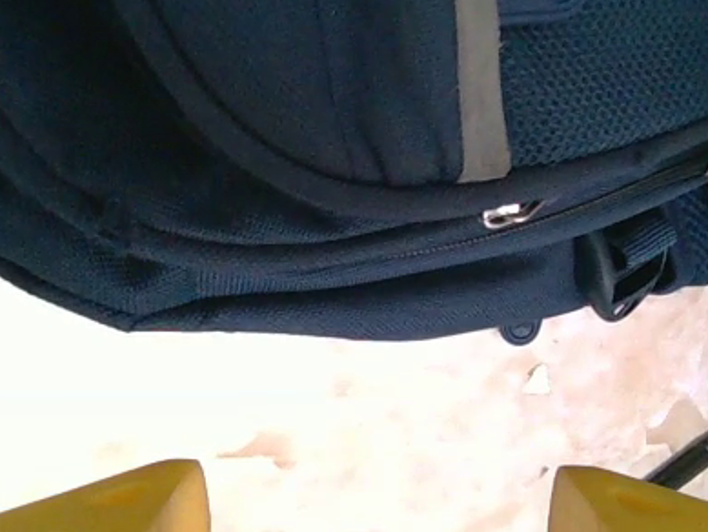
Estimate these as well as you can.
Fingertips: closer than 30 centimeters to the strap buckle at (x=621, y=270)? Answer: Yep
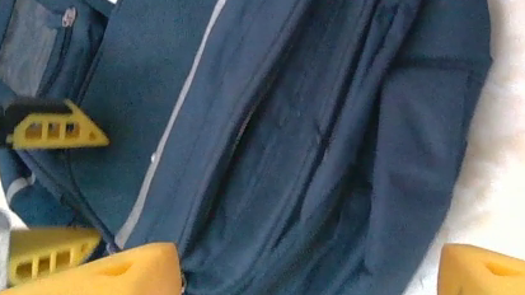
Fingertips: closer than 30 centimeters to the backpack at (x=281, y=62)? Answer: Yep
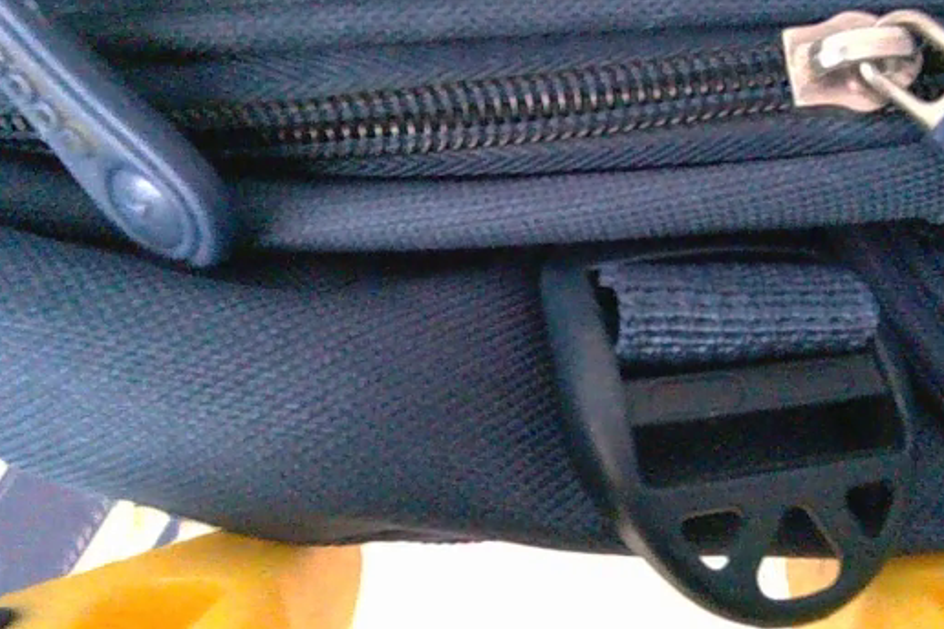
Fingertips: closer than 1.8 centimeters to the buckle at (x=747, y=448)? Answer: Nope
